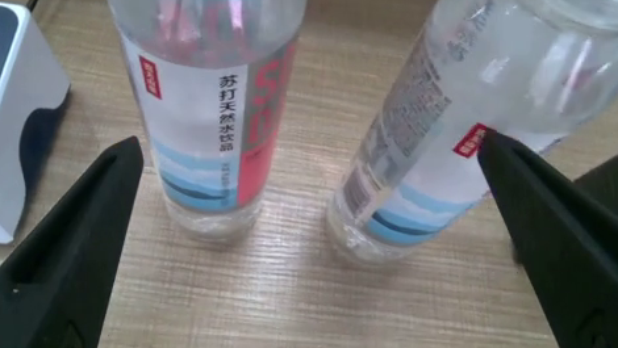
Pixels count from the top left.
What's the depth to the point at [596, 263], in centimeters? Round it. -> 8
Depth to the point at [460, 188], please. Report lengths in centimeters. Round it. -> 16
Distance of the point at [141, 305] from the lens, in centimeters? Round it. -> 22
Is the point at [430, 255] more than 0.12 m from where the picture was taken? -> Yes.
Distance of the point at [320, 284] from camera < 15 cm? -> No.
